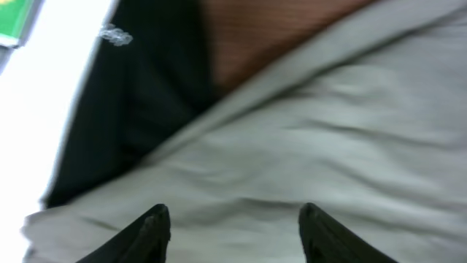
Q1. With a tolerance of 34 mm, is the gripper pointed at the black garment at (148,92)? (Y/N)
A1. N

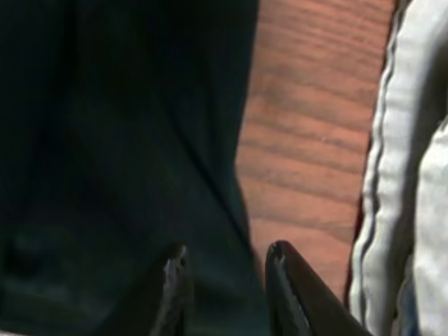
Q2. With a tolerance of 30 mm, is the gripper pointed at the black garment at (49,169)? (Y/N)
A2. N

